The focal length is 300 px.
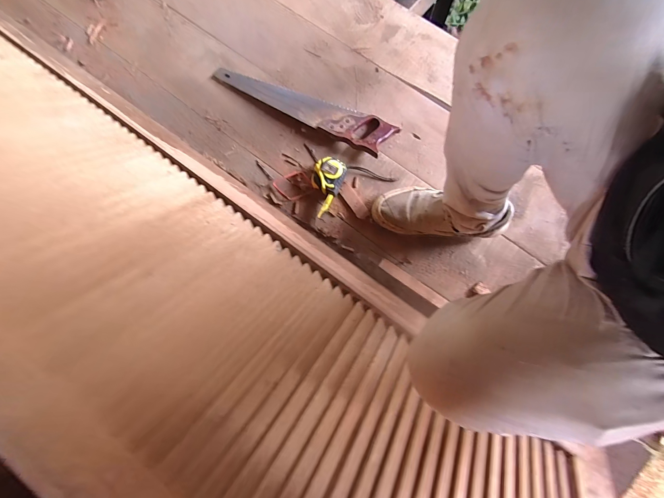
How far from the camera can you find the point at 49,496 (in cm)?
27.4

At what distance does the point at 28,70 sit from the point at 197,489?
91.3 centimetres

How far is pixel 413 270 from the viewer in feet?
2.16

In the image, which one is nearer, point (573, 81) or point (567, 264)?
point (573, 81)

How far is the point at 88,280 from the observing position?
0.43 m

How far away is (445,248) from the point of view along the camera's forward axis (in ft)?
2.17

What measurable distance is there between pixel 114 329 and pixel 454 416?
446mm

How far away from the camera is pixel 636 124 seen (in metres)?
0.27

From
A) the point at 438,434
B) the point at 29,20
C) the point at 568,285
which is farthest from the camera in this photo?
the point at 29,20

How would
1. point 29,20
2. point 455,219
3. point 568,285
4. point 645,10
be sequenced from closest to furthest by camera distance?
point 645,10 < point 568,285 < point 455,219 < point 29,20

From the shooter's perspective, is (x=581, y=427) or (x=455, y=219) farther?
(x=455, y=219)

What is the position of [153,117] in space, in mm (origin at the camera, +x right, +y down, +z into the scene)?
(-434, -321, 730)

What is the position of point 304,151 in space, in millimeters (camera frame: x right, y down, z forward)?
(-65, -233, 714)

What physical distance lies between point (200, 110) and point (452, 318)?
29.14 inches

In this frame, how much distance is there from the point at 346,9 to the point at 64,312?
922 millimetres

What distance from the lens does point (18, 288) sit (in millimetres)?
388

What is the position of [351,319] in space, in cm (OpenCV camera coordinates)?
(3.6, 13.0, 54.9)

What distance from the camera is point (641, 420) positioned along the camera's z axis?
0.945ft

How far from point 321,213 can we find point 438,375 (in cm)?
41.4

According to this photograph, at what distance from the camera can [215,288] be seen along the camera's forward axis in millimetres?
492

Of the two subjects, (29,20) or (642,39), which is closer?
(642,39)

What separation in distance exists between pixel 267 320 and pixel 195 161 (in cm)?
40.4

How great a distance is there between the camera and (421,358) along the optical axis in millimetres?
362
